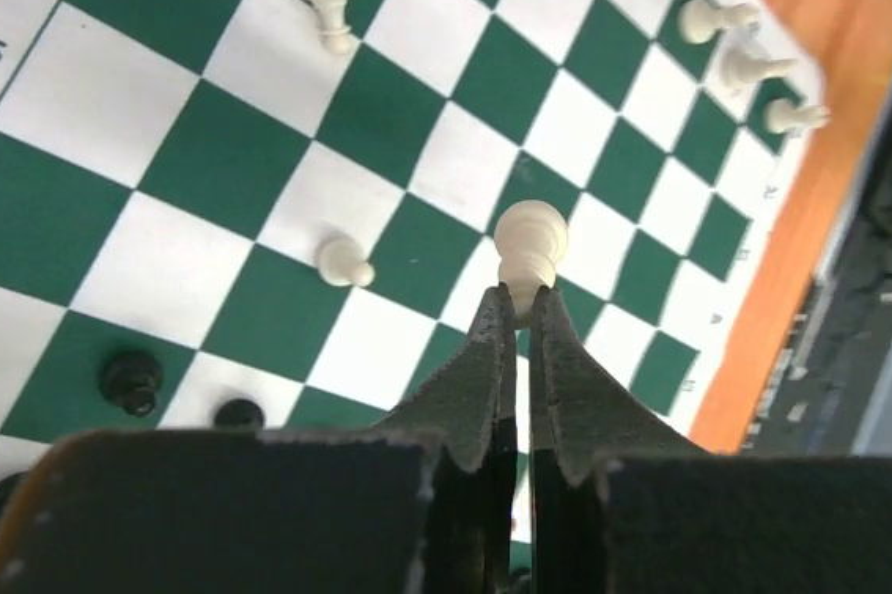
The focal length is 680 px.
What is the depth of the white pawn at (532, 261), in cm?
17.0
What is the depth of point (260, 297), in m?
0.217
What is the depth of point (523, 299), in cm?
14.7
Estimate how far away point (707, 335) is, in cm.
35.0
